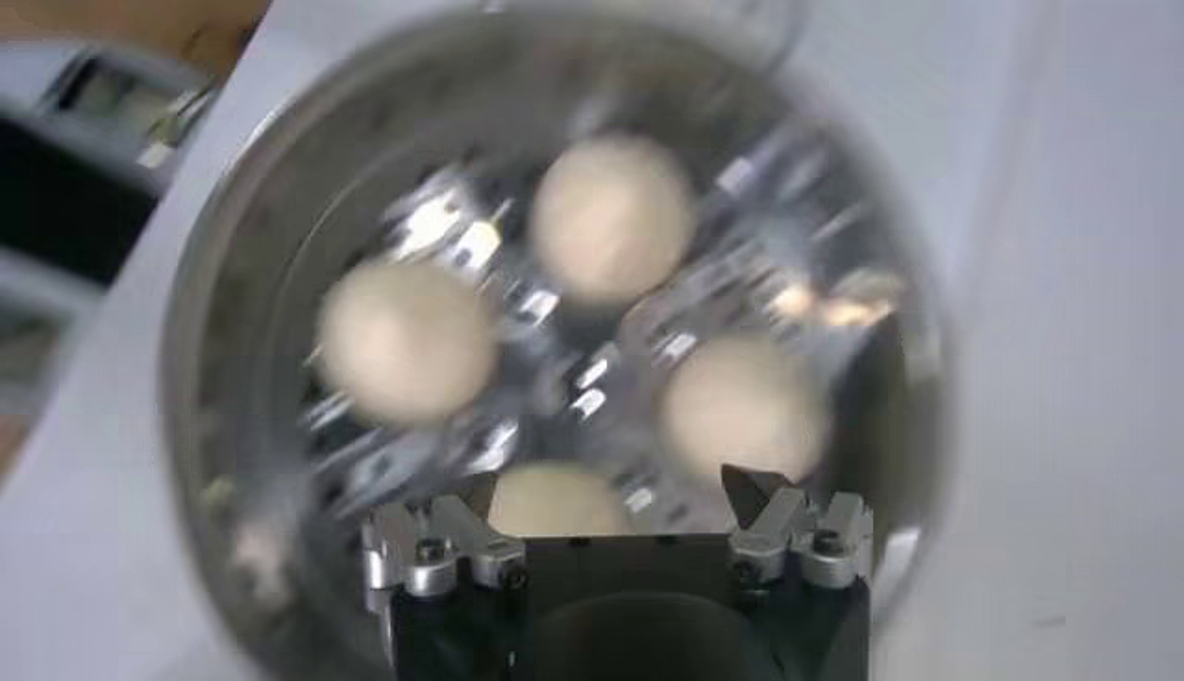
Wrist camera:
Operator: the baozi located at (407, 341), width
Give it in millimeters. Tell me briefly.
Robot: Measured across, the baozi located at (407, 341) comes to 74 millimeters.
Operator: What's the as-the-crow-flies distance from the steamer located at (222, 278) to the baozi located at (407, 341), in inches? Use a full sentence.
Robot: As the crow flies, the steamer located at (222, 278) to the baozi located at (407, 341) is 2.8 inches.
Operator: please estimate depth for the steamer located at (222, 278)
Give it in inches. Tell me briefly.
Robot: The steamer located at (222, 278) sits 8.9 inches from the camera.
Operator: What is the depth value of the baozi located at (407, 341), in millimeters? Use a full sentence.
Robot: The baozi located at (407, 341) is at a depth of 252 millimeters.
